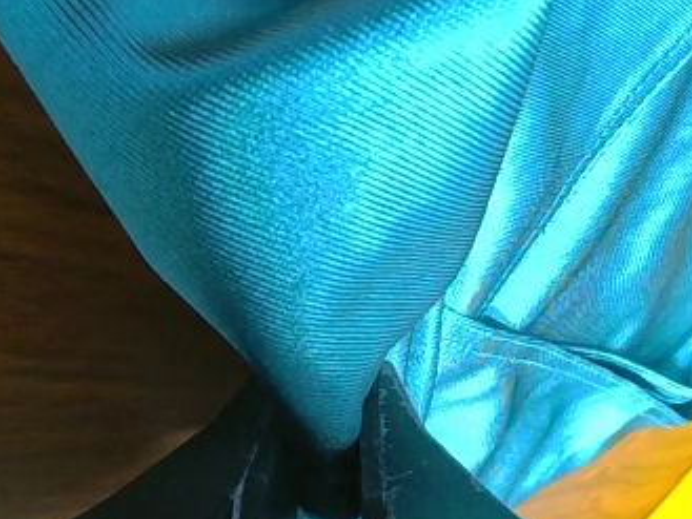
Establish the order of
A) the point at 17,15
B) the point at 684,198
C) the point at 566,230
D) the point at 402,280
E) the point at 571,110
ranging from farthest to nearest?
the point at 684,198
the point at 566,230
the point at 571,110
the point at 402,280
the point at 17,15

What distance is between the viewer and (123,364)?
127mm

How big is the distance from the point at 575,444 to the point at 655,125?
13.5cm

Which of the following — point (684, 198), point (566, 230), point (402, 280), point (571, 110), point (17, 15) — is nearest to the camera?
point (17, 15)

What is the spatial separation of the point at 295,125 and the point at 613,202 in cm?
11.7

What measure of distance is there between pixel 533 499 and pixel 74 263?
234 millimetres

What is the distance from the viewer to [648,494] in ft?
1.356

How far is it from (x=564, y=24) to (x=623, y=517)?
343 mm

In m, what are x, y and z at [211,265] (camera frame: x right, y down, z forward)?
(-0.015, 0.001, 0.095)

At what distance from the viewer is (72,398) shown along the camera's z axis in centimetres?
12.5

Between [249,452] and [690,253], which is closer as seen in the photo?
[249,452]

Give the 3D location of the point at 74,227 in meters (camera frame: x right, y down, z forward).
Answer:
(-0.034, -0.004, 0.105)

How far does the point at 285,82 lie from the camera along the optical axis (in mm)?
82

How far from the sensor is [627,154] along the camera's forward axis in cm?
17.3

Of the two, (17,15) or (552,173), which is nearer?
(17,15)

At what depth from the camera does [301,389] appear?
0.111m

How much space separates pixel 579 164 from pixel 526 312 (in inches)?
1.61

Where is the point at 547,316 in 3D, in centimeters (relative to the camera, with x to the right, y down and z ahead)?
(4.9, 1.4, 19.9)

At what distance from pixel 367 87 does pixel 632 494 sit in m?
0.358

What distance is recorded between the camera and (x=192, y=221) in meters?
0.090

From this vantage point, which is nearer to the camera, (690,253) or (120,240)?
(120,240)

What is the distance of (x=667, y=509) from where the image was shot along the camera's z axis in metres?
0.441

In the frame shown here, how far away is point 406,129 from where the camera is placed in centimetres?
9.3
